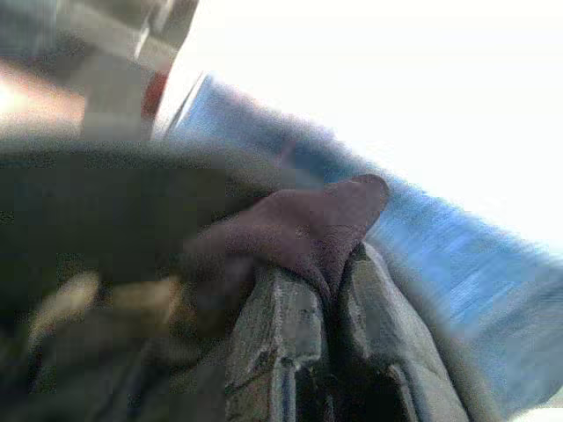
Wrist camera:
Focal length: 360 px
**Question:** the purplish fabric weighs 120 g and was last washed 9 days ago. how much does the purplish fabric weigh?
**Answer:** it weighs 120 g.

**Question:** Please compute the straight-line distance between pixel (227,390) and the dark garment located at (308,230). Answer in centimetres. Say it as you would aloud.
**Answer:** Four centimetres

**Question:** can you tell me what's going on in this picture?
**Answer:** a gripper is pinching a piece of dark purplish fabric above a dark container, with something blue and a bright white area blurred behind it.

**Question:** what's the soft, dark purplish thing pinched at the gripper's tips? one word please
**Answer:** fabric

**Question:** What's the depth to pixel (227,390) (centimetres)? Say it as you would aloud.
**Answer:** Six centimetres

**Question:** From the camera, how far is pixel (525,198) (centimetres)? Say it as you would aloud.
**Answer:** Twenty-three centimetres

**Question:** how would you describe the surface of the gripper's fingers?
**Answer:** scuffed and worn

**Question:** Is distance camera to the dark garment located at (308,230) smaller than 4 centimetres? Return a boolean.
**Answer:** False

